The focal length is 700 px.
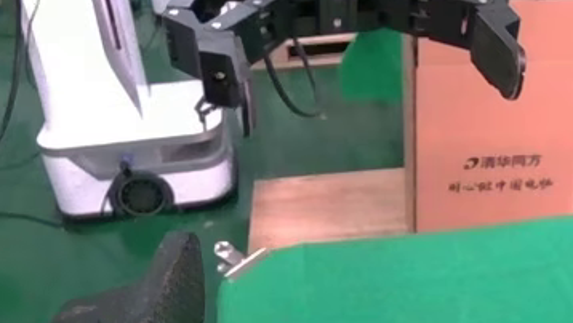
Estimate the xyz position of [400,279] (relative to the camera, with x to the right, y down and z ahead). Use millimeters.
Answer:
(149, 153, 890)

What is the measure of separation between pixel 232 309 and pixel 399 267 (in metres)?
0.223

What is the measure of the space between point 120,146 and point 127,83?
0.651ft

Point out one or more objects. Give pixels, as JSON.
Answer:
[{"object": "tall carton", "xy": [506, 131]}]

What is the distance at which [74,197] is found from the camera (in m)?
2.397

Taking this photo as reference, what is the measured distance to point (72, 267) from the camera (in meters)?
2.249

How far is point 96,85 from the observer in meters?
2.276

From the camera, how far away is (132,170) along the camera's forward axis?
2362mm

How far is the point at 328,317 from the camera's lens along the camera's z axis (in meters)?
0.843

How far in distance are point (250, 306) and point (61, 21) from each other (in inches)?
61.01

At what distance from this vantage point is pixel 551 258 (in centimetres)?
89.4

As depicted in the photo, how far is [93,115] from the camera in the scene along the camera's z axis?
230.8cm

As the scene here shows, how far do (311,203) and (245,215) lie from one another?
0.779ft

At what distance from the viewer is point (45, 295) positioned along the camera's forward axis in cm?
214.6

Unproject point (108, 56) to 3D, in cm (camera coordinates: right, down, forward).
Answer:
(-53.5, -31.5, 226.7)
